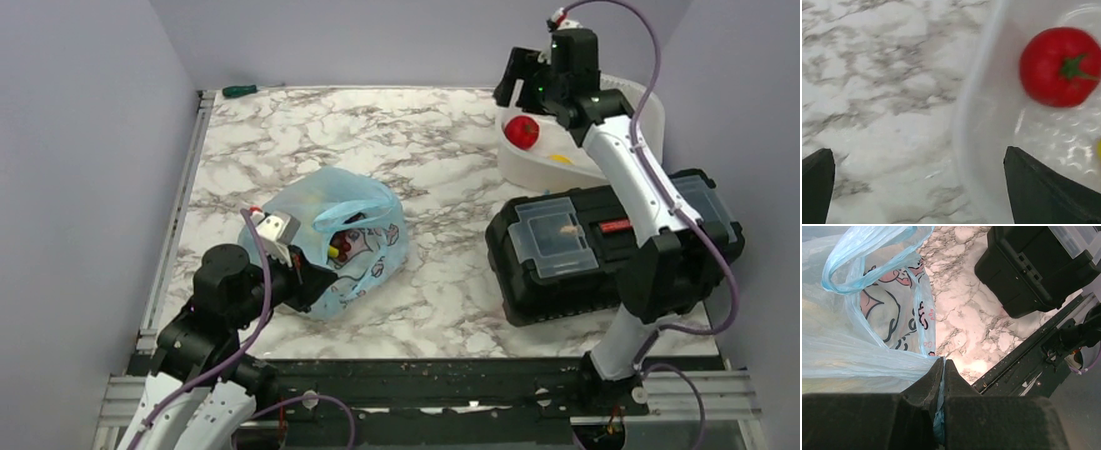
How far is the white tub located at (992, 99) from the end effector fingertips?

16.5 cm

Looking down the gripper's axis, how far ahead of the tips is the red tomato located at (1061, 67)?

16.2 cm

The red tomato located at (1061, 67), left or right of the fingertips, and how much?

13.1 cm right

